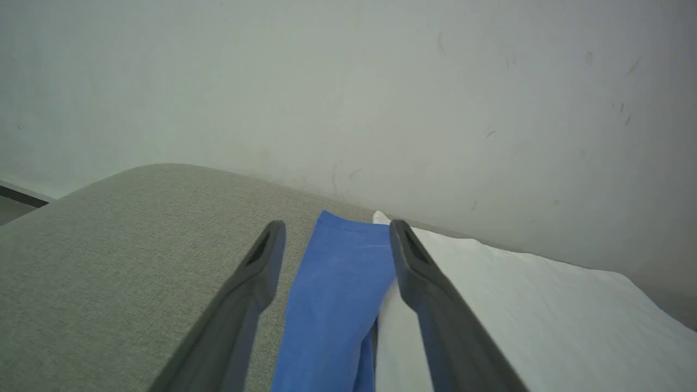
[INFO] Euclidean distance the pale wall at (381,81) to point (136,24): 0.403 m
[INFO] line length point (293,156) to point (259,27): 0.206 m
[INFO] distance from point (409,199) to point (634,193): 0.358 m
